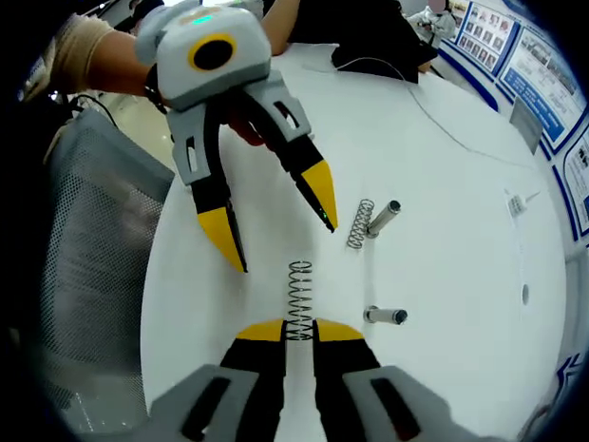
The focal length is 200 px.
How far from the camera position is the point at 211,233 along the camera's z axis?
12.3 centimetres

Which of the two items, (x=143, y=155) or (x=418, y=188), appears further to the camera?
(x=418, y=188)

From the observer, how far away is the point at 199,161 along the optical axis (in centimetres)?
12.0

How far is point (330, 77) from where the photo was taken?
0.328 metres

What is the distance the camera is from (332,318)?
0.165 m

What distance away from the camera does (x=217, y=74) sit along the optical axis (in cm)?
9.5

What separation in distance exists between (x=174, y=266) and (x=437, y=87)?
2.348ft

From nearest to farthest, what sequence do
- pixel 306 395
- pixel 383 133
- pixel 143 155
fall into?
pixel 306 395, pixel 143 155, pixel 383 133

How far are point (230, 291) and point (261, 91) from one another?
0.563 ft

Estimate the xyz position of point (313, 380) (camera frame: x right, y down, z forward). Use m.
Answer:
(0.017, 0.147, 0.141)

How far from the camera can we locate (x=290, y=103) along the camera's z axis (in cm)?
12.6

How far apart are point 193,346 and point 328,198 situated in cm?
18.5

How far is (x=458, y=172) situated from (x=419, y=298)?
222 mm

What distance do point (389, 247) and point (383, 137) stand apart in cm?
16.7

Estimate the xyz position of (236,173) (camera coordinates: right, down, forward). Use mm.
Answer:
(-69, -56, 225)

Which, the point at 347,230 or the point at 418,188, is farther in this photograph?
the point at 418,188

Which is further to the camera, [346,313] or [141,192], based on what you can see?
[141,192]

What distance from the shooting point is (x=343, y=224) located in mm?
202

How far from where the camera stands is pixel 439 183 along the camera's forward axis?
0.227m

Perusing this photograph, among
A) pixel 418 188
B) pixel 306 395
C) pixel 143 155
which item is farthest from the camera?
pixel 418 188

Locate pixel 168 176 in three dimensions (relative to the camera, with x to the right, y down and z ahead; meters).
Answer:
(-0.168, -0.060, 0.225)

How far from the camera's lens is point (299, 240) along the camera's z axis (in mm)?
194

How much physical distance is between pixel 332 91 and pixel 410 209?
0.248 meters
